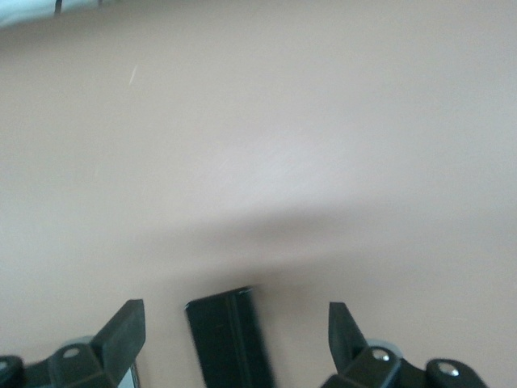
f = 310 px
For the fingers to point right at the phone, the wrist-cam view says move down.
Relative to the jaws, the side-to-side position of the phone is 0.019 m left.
